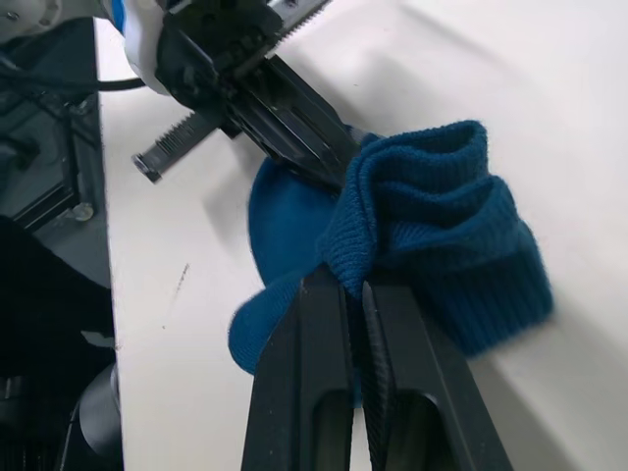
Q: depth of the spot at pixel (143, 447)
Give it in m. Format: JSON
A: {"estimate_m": 0.166}
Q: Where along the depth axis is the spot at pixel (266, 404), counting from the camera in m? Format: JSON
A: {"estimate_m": 0.060}
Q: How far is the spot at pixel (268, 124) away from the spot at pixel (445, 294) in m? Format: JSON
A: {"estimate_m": 0.097}
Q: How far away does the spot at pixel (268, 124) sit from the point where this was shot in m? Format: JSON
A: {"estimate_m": 0.151}
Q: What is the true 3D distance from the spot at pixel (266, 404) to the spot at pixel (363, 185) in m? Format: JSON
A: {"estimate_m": 0.047}
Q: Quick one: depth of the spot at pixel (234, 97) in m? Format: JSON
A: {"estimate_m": 0.155}
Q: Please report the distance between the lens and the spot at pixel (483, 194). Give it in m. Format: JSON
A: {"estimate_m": 0.084}
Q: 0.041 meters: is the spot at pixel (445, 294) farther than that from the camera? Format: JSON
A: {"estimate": true}
